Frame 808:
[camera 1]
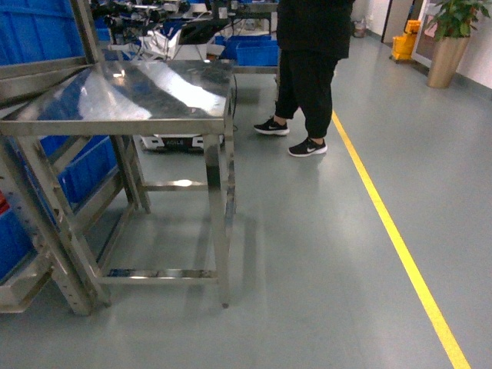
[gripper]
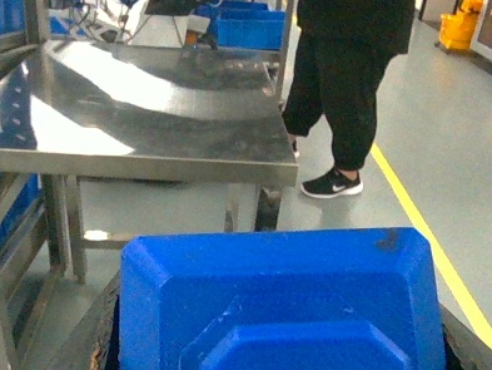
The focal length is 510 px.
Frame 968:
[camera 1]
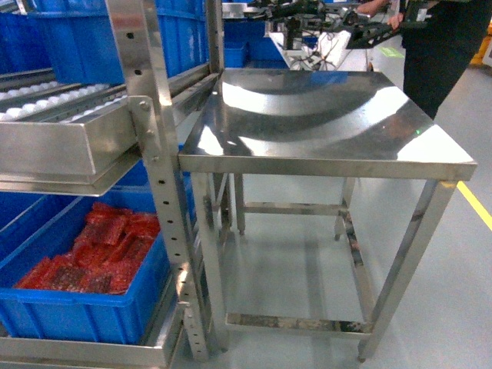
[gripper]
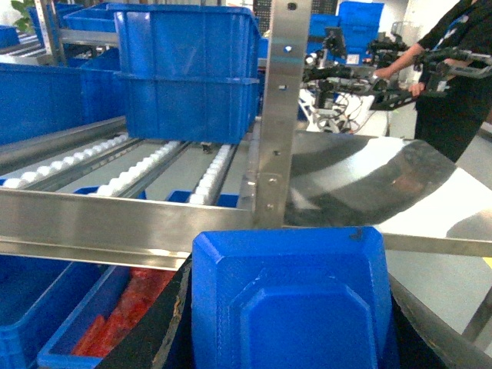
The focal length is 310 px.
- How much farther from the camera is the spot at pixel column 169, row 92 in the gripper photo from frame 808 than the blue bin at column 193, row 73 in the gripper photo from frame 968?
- 0.192 metres.
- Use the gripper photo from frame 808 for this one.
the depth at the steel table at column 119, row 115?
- Roughly 0.870 metres.
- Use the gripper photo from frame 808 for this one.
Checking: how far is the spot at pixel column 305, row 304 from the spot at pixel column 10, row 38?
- Roughly 1.263 metres.
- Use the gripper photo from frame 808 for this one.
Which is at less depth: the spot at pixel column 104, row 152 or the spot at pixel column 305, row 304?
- The spot at pixel column 305, row 304.
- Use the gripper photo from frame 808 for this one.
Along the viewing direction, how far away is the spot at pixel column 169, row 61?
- Roughly 1.167 metres.
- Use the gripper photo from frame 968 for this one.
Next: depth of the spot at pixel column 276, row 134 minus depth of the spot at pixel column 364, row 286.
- Roughly 0.409 metres.
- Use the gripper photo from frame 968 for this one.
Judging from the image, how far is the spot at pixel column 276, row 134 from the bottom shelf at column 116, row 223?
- Roughly 0.263 metres.
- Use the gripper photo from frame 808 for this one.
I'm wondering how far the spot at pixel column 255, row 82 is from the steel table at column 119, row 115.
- Roughly 0.332 metres.
